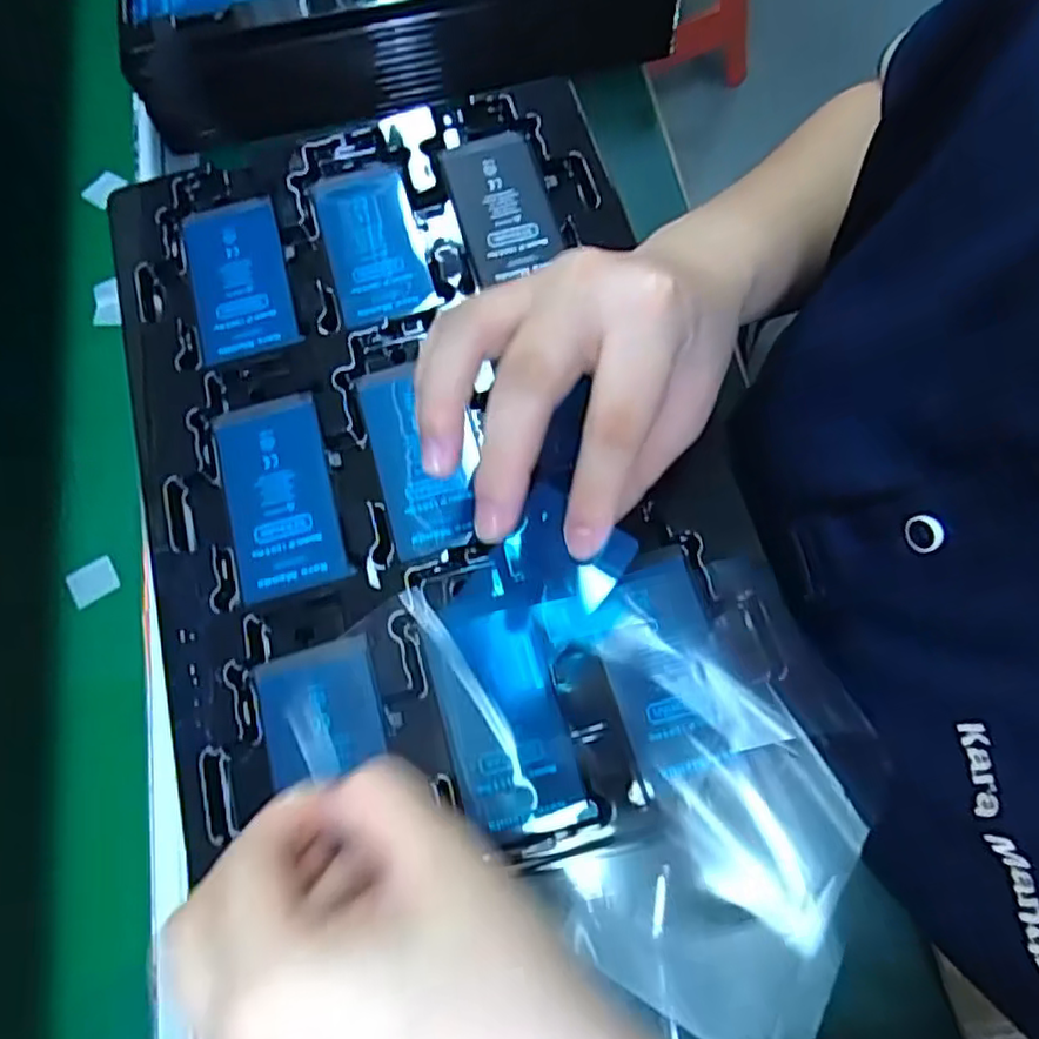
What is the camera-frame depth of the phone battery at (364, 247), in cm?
35.6
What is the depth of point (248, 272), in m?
0.346
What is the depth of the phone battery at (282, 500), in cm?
31.5
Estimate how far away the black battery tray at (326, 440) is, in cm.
31.7
